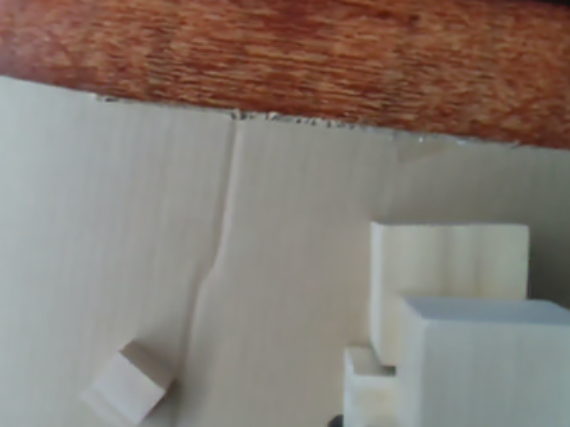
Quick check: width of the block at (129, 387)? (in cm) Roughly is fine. roughly 4 cm
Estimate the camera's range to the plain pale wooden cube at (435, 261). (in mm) roughly 308 mm
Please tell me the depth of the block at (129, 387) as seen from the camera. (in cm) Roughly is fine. roughly 36 cm
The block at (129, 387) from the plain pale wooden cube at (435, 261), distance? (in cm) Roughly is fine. roughly 16 cm
